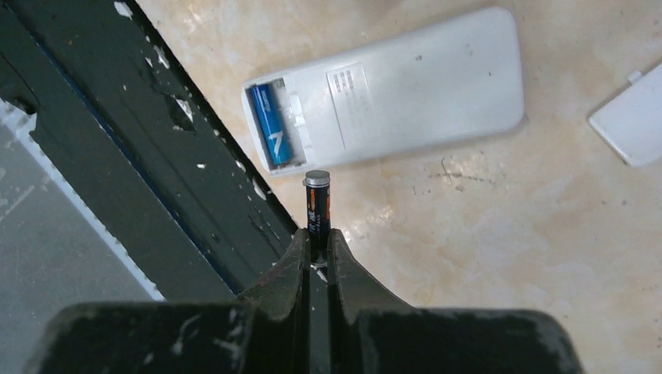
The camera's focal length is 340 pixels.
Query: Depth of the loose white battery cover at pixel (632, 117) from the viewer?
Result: about 0.149 metres
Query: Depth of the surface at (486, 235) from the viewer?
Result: about 0.186 metres
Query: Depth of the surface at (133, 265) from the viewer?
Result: about 0.239 metres
